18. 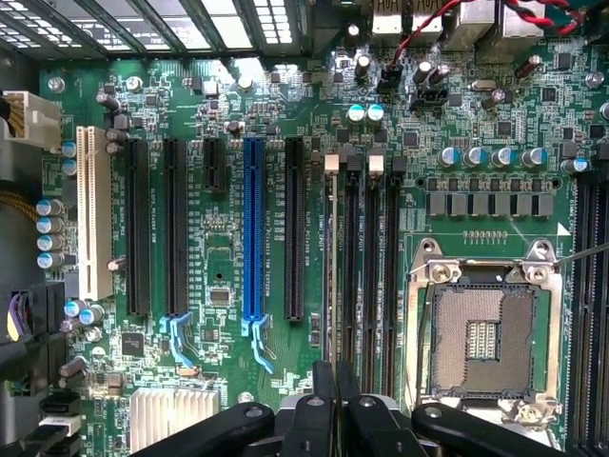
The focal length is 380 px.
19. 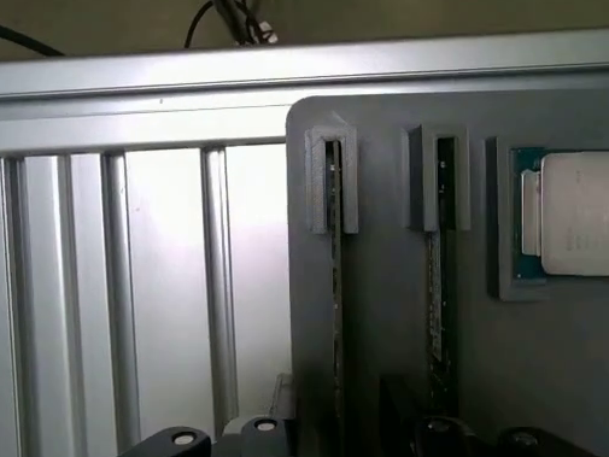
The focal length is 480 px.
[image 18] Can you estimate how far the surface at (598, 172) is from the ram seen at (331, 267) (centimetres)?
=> 13 cm
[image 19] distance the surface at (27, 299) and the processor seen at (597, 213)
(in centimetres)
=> 22 cm
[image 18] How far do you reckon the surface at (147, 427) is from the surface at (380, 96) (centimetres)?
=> 21 cm
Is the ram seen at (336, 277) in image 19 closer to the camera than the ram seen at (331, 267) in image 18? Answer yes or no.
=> yes
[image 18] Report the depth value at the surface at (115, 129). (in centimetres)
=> 19 cm
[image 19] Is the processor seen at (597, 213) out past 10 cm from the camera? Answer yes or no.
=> yes
